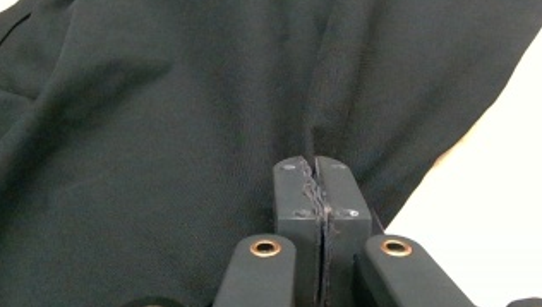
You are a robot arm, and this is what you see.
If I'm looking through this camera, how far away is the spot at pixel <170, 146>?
approximately 157 mm
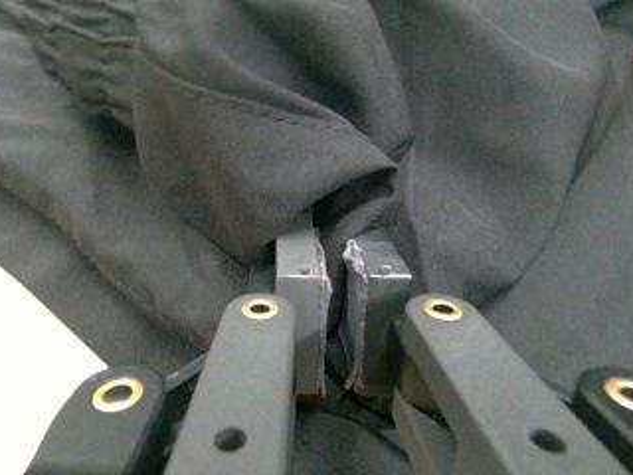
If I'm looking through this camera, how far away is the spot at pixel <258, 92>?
approximately 95 mm
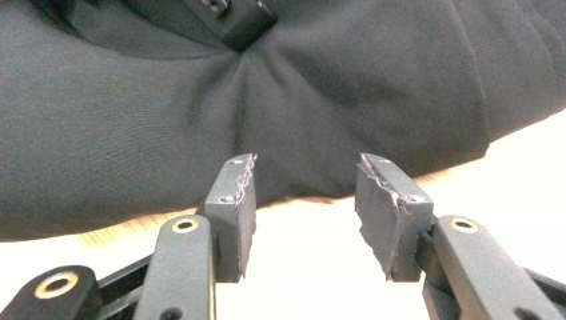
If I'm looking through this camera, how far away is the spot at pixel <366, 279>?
approximately 112 mm
